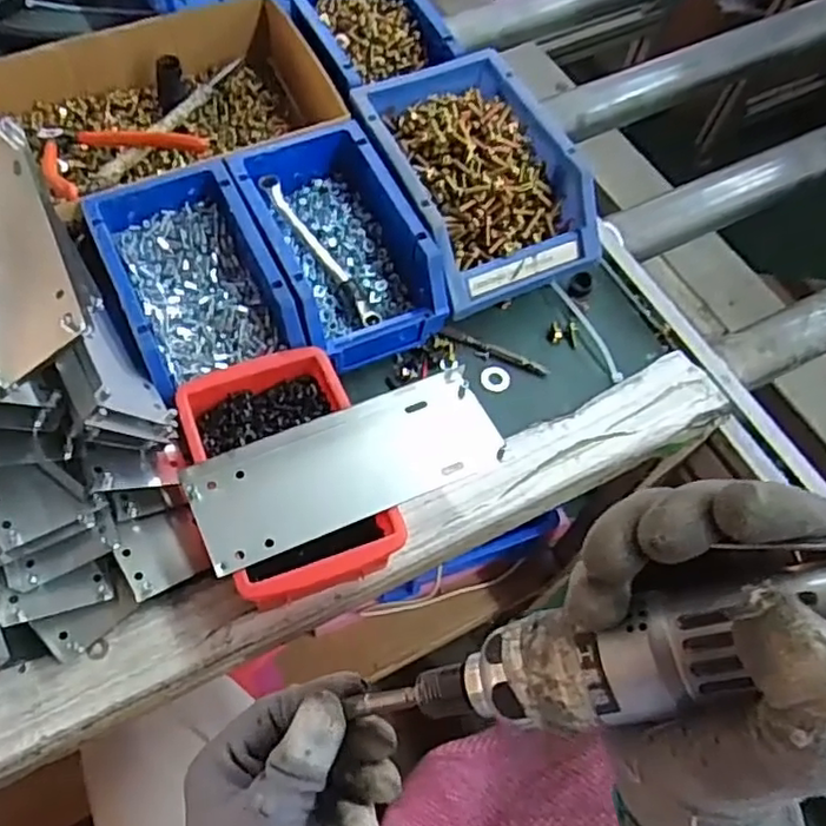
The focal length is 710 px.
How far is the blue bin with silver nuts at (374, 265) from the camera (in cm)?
50.3
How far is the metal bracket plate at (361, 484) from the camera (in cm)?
40.9
